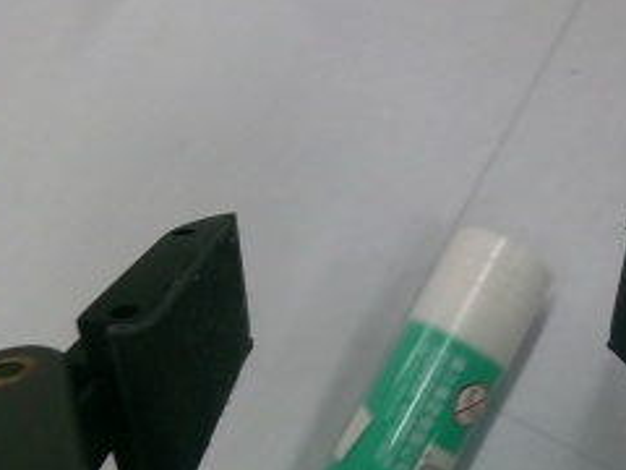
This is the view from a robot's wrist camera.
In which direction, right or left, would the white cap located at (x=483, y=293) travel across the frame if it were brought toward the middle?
Left.

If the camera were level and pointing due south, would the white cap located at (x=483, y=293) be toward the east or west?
West.

